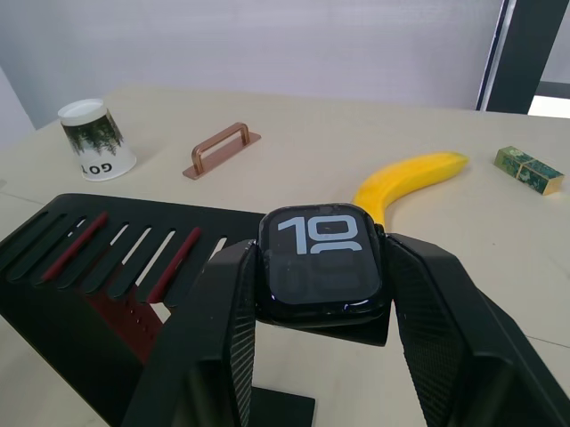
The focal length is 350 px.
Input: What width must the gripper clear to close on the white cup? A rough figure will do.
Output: 6cm
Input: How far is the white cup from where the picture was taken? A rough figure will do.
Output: 46cm
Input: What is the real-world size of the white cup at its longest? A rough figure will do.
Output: 11cm
